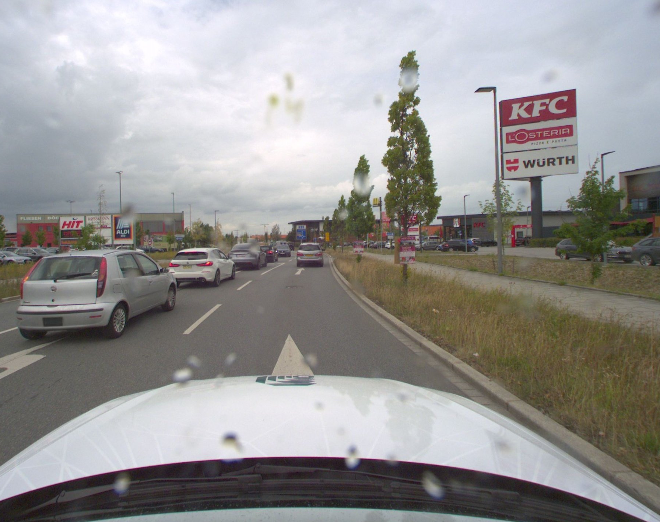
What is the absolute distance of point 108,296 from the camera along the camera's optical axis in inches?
212

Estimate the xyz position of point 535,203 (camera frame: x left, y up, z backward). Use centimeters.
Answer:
(-2666, 766, -5144)

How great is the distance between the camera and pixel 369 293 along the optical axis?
10.1m

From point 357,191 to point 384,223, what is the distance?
37.2m

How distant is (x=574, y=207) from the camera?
645 inches

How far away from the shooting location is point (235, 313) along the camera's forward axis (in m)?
7.84

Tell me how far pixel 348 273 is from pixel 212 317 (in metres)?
9.77

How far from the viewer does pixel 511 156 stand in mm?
50249

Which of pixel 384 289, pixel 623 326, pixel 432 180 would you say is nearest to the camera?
pixel 623 326

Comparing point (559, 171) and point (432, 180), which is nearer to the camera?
point (432, 180)

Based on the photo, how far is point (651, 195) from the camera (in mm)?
51093

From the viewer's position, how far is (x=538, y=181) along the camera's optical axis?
5096 centimetres

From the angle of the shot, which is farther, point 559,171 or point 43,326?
point 559,171

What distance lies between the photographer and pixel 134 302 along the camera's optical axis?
20.2 feet

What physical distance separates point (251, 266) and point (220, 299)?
1080 cm

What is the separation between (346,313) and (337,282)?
6297 mm

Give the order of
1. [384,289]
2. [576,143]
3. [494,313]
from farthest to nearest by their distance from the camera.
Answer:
1. [576,143]
2. [384,289]
3. [494,313]

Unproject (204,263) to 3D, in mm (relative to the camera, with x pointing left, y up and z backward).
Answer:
(4507, -92, -12164)

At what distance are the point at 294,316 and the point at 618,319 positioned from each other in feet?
17.4

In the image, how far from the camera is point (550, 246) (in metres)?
50.6

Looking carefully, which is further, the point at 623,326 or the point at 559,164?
the point at 559,164

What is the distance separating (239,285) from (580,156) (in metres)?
50.9

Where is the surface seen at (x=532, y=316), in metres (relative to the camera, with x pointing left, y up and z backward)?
(-3.58, -0.97, -7.13)
